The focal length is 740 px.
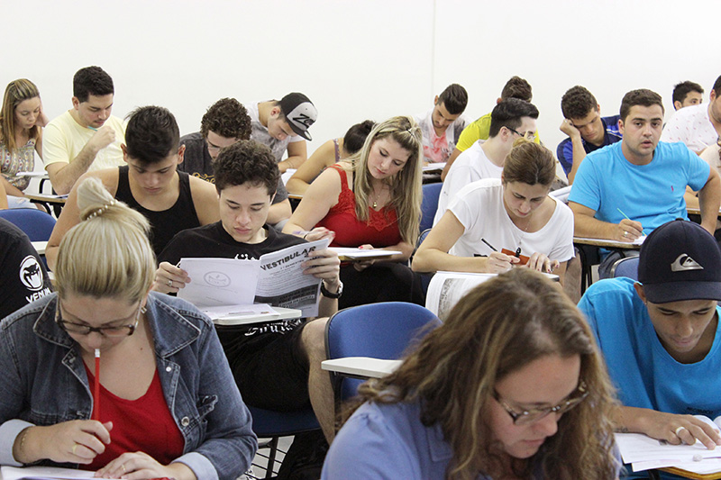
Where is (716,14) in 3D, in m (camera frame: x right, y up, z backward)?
(3.96, 2.50, -8.20)

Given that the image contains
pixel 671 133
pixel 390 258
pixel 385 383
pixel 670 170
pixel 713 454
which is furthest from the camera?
pixel 671 133

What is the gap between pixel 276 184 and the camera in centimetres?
238

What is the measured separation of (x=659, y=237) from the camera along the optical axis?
1625 millimetres

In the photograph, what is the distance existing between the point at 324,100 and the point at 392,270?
4.03 m

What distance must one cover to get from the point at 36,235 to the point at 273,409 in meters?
1.41

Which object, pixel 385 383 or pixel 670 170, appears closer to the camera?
pixel 385 383

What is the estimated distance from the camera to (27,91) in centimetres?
488

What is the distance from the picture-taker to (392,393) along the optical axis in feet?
3.31

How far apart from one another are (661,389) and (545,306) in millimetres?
917

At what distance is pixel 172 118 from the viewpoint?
2557 mm

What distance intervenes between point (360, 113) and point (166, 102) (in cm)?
188

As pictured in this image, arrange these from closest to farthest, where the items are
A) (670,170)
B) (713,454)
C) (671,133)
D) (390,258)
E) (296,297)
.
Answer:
(713,454) → (296,297) → (390,258) → (670,170) → (671,133)

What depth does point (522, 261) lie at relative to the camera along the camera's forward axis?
2.84m

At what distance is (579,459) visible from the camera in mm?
1074

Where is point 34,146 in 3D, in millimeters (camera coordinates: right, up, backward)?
(-2314, 666, -5242)

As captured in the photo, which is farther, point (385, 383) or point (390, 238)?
point (390, 238)

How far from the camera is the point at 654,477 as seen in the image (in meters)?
1.47

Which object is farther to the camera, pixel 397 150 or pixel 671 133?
pixel 671 133

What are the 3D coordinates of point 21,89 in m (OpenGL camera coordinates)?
(-2.23, 0.99, -4.85)

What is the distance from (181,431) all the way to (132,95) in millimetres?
5046

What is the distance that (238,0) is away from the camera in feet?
21.0

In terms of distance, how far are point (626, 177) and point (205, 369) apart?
115 inches
